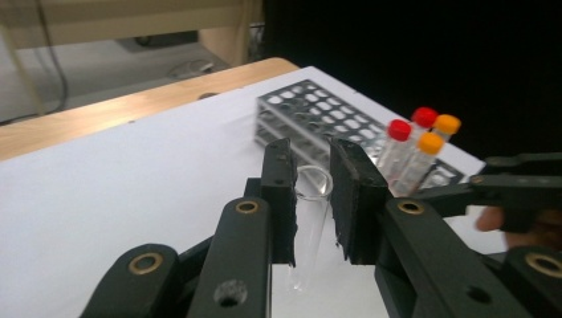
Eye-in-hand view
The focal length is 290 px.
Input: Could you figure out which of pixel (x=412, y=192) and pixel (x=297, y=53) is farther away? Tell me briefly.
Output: Pixel (x=297, y=53) is more distant.
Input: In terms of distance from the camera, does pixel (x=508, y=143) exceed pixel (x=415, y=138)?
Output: yes
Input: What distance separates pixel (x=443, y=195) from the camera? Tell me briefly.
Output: It's about 7.2 inches away.
